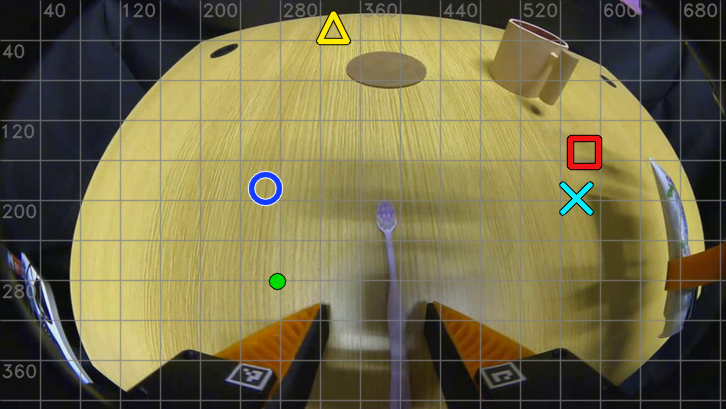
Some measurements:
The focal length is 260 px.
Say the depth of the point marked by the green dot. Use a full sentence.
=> The distance from the camera to the point marked by the green dot is 15.3 centimeters.
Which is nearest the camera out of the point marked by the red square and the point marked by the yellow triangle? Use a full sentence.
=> Of the point marked by the yellow triangle and the point marked by the red square, the one nearer the lens is the point marked by the red square.
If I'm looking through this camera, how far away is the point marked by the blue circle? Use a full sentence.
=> The range from the camera to the point marked by the blue circle is 18.2 centimeters.
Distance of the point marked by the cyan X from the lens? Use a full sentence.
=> The point marked by the cyan X appears at a camera distance of 17.1 centimeters.
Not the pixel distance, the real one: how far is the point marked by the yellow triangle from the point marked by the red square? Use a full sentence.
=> A straight line from the point marked by the yellow triangle to the point marked by the red square would be 41.9 centimeters long.
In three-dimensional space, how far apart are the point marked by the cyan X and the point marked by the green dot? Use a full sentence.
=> As the crow flies, the point marked by the cyan X to the point marked by the green dot is 26.6 centimeters.
